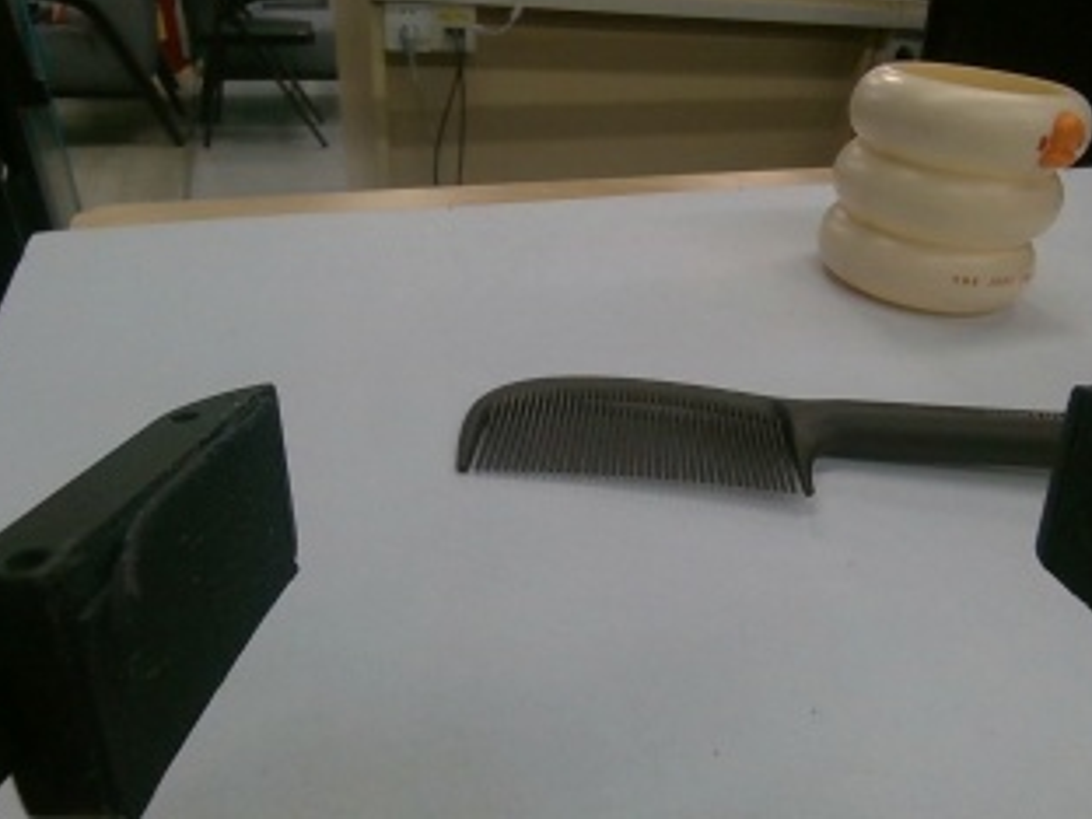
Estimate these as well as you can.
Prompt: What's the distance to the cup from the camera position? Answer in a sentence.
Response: Its depth is about 314 mm.

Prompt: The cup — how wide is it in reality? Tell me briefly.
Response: Close to 97 mm.

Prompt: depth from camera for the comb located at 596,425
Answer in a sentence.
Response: The camera is 248 mm from the comb located at 596,425.

